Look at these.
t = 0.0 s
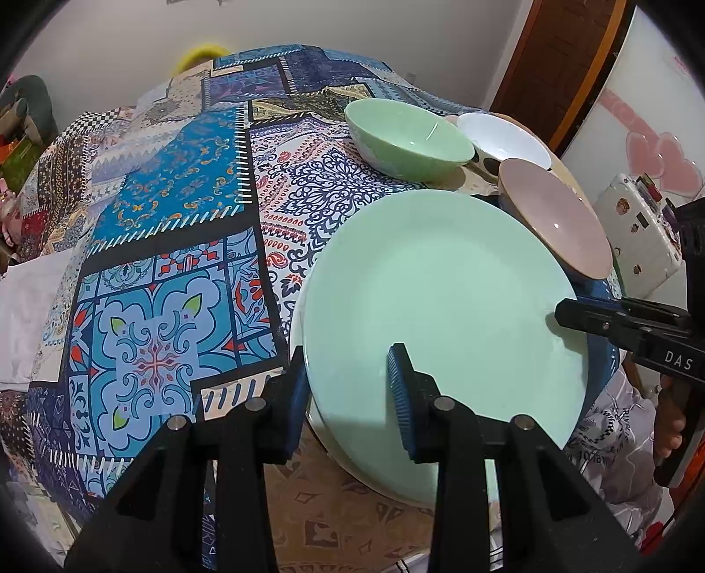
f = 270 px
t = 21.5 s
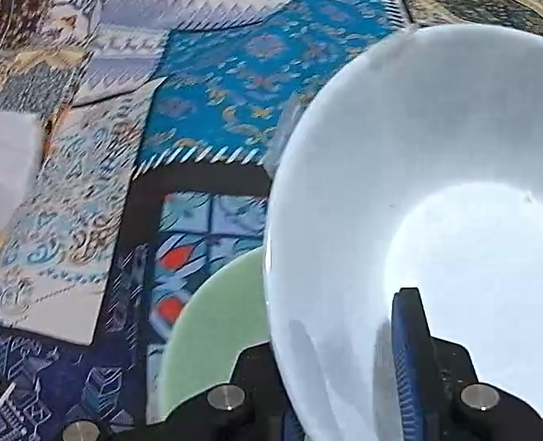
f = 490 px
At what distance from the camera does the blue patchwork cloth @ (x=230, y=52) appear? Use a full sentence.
The depth of the blue patchwork cloth @ (x=230, y=52) is 38.4 cm.

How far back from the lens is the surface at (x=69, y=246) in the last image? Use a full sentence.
In camera coordinates, the surface at (x=69, y=246) in the last image has a depth of 29.9 cm.

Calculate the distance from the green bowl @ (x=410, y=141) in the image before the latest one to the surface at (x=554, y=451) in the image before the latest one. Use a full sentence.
From the green bowl @ (x=410, y=141) in the image before the latest one to the surface at (x=554, y=451) in the image before the latest one it is 33.5 cm.

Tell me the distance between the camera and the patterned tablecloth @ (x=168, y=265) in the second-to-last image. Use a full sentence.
The patterned tablecloth @ (x=168, y=265) in the second-to-last image is at a depth of 18.6 cm.

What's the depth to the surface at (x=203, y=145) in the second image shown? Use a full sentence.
Looking through the camera, the surface at (x=203, y=145) in the second image shown is about 32.1 cm away.

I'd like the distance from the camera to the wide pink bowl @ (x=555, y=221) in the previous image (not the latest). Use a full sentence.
The distance from the camera to the wide pink bowl @ (x=555, y=221) in the previous image (not the latest) is 24.7 cm.

